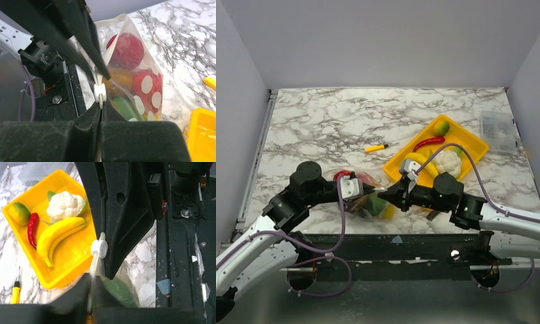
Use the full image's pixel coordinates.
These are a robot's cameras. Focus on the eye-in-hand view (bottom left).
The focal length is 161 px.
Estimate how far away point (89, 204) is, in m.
0.15
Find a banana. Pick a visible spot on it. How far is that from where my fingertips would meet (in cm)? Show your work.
Where the fingertips would meet: at (91, 280), depth ~ 14.9 cm
Banana: at (58, 235), depth ~ 43.2 cm
Ahead = object depth - fingertip depth = 43.2 - 14.9 = 28.3 cm
Right of the fingertips ~ -10.1 cm
Down from the fingertips ~ -8.4 cm
Straight-line distance = sqrt(ahead**2 + right**2 + down**2) = sqrt(28.3**2 + (-10.1)**2 + (-8.4)**2) = 31.2 cm
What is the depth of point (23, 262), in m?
0.49
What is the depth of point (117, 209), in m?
0.13
